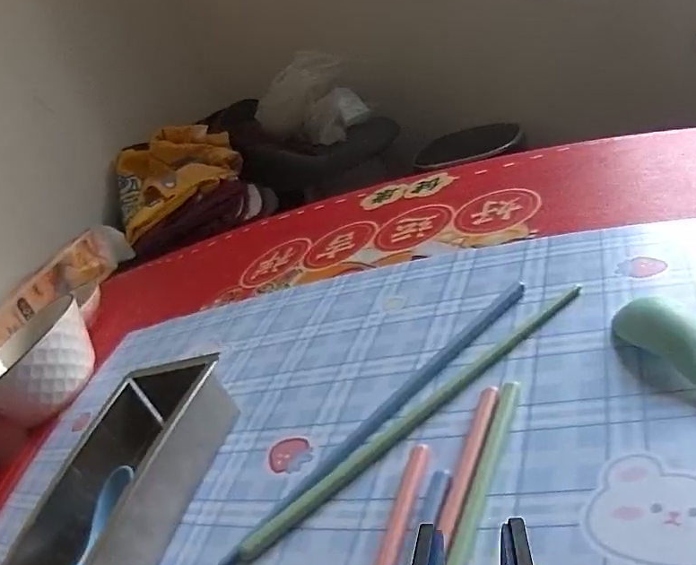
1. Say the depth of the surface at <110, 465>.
Roughly 327 millimeters.
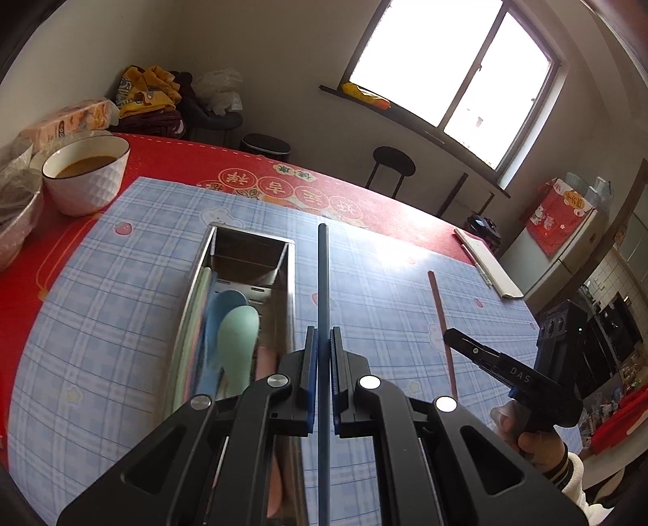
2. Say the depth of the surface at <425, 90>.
Roughly 1096 millimeters.
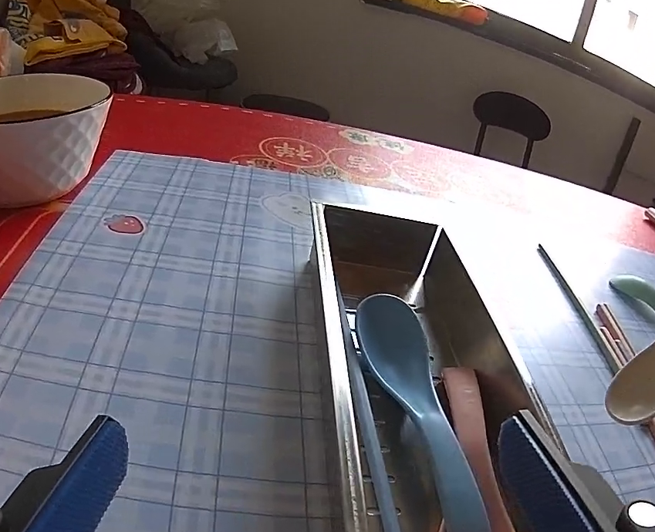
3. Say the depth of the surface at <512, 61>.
Roughly 1264 millimeters.
